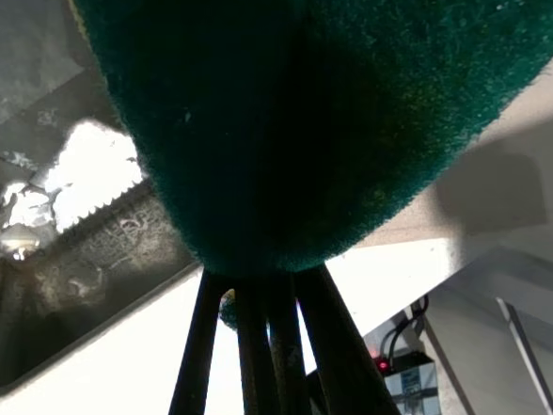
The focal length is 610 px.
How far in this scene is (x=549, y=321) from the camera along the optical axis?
81.7 centimetres

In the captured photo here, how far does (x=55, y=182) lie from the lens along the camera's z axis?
518mm

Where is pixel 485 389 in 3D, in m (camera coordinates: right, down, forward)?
(0.386, 0.341, 1.163)

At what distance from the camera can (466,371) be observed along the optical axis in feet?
4.007

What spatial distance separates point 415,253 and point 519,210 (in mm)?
78

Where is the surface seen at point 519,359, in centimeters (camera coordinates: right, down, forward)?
(37.0, 23.5, 96.7)

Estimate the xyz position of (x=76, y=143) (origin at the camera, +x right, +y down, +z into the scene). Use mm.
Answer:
(-174, -55, 520)

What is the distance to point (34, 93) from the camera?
50.1cm

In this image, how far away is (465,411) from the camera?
4.397ft

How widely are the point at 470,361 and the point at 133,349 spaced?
95.5 cm

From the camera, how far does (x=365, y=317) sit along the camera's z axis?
39.9 centimetres

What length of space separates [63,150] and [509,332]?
0.726m

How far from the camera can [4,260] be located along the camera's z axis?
1.643ft

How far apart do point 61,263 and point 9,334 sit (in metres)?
0.138

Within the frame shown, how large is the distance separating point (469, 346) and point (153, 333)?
0.911m

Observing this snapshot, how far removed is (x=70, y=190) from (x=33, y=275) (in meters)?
0.080

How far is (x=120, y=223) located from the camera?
53.9cm

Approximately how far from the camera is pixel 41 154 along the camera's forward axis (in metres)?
0.510
